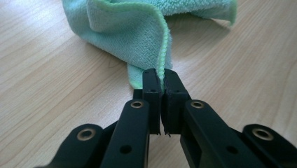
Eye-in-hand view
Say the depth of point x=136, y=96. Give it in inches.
4 in
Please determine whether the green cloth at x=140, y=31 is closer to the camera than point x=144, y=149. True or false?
false
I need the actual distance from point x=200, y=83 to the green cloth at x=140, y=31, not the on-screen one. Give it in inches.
3 in
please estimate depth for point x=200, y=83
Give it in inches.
6 in
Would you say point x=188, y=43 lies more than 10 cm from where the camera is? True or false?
true
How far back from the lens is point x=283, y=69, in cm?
16 cm
